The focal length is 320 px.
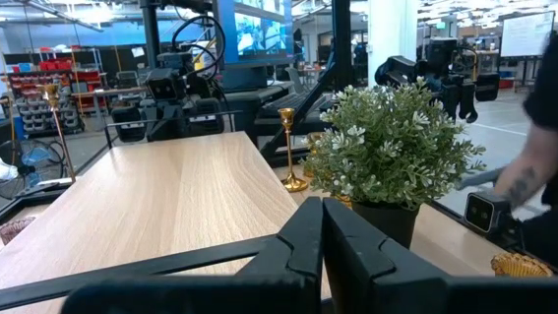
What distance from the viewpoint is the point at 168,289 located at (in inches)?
1.41

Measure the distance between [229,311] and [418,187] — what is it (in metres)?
0.309

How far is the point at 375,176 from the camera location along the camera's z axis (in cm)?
31.6

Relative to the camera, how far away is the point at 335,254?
3.36 inches

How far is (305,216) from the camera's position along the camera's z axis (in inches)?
3.47

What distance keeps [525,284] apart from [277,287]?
1.09 inches

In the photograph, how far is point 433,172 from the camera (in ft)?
1.012

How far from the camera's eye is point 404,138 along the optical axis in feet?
1.008

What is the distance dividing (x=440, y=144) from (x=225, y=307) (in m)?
0.327

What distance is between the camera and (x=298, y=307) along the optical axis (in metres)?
0.036

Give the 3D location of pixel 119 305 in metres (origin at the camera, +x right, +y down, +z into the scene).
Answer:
(-0.018, 0.017, 0.037)

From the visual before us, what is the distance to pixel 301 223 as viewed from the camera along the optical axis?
0.082 meters

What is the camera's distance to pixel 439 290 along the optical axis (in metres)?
0.037

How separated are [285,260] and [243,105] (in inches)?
52.29

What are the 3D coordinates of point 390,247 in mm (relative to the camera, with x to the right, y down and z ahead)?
(24, 20, 69)

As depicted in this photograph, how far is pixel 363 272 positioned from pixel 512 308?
0.100 feet

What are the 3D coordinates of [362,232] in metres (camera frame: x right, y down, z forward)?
(0.020, 0.018, 0.076)
